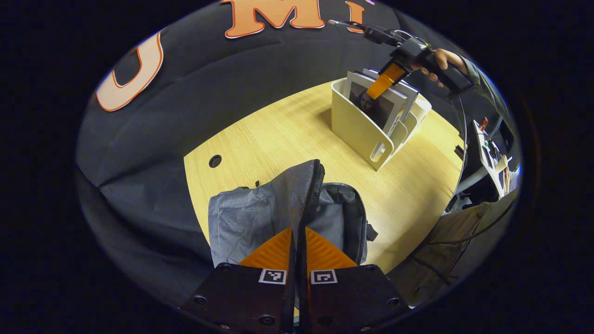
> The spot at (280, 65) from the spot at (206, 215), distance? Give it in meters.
0.648 meters
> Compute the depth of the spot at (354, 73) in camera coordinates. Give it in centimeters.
26.0 centimeters
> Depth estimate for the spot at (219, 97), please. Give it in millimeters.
410 millimeters
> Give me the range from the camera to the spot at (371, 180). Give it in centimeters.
37.9 centimeters
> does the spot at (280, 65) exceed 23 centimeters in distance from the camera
yes
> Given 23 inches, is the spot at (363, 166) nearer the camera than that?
yes
